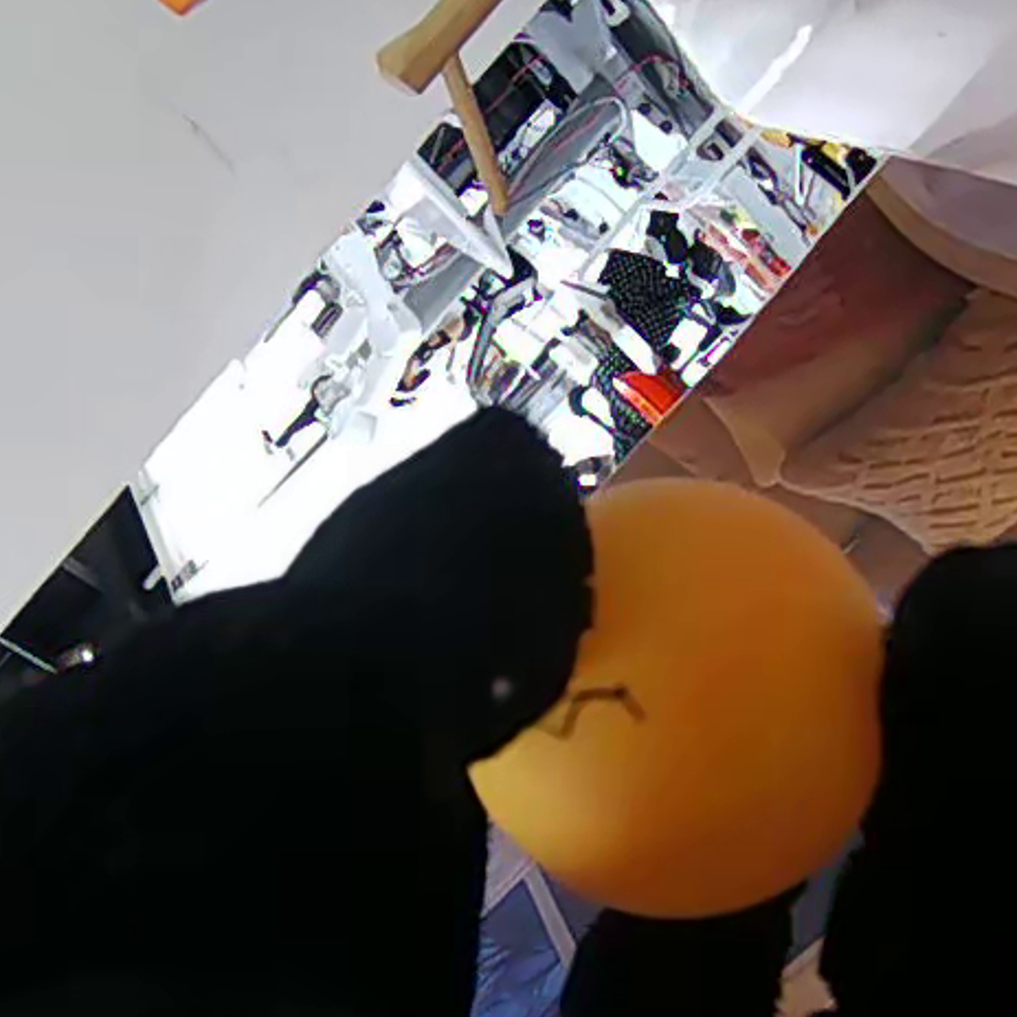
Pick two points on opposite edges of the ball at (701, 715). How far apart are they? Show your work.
Physical span ≈ 4.1 cm
Endpoints: (617, 906), (790, 514)
Apparent span = sqrt((790 - 617)^2 + (906 - 514)^2) = 428 px
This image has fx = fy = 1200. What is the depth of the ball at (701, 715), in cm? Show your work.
Distance from the camera = focal length * physical span / apparent span = 1200 * 4.1 / 428 = 11.5 cm
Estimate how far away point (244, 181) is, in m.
1.020
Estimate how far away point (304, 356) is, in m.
3.446
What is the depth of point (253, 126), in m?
0.998
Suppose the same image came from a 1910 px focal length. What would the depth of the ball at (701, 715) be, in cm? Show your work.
Distance from the camera = focal length * physical span / apparent span = 1910 * 4.1 / 428 = 18.3 cm
